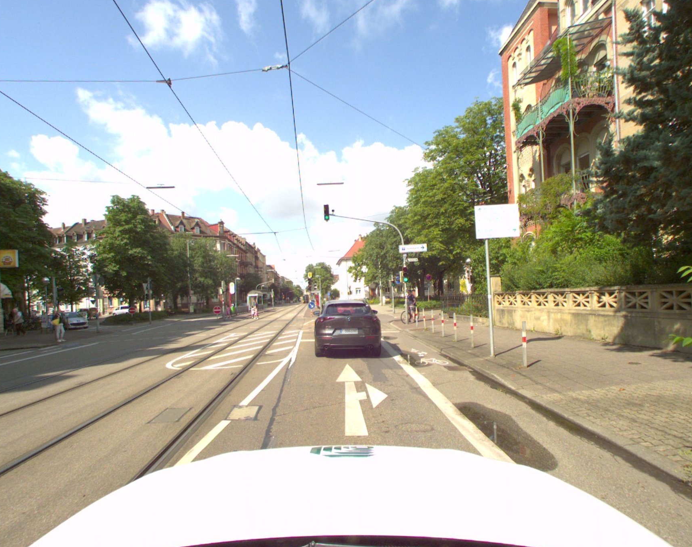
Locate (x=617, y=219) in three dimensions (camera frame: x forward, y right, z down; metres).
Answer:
(7.29, 4.92, -0.96)

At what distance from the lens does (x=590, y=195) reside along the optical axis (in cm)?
792

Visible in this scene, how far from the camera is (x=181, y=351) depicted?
1233 cm

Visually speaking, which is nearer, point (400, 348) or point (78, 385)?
point (78, 385)

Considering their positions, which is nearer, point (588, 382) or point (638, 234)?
point (588, 382)

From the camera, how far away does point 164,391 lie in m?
6.53

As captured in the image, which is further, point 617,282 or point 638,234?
point 617,282

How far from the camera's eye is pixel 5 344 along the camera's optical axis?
18218 millimetres

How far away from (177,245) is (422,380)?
5861 centimetres

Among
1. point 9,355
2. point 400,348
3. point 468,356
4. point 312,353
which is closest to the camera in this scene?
point 468,356

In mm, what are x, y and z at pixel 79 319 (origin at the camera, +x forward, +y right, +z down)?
(31220, -21841, 3762)

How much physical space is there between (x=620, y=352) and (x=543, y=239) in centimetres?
916

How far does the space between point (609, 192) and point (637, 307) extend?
313 centimetres

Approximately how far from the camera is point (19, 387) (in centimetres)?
757

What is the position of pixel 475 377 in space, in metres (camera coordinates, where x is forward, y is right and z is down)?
(7.55, 2.52, 2.01)

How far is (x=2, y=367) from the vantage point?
11252 millimetres

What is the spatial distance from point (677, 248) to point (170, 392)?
38.0 feet

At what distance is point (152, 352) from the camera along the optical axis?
12.3 meters

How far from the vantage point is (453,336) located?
13327mm

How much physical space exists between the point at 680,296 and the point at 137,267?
4498 cm

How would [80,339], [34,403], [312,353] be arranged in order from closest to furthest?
[34,403] < [312,353] < [80,339]

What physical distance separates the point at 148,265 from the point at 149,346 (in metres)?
29.5

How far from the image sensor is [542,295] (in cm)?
1269
